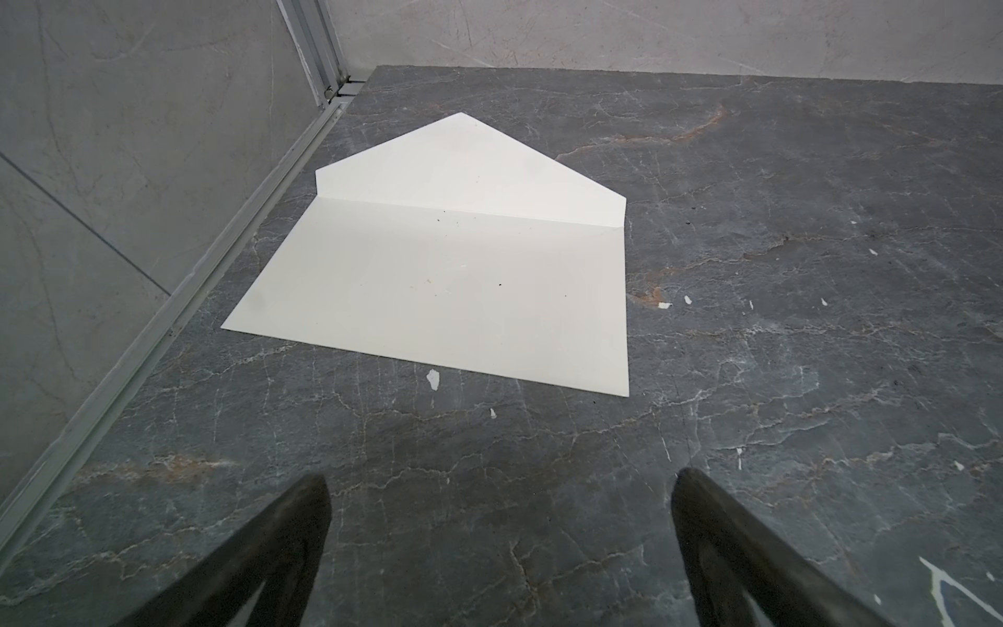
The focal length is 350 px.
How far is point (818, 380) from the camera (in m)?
0.167
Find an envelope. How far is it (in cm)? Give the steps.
Location: (451, 293)
Edge pixels: (424, 363), (466, 115)
Span in pixels = √((466 - 424)² + (363 - 115)²) = 252 px
True span ≈ 14.4 cm
Depth = focal length × true span / span in pixels = 350 × 14.4 / 252 = 20.0 cm
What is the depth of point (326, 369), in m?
0.179
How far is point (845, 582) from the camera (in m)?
0.125
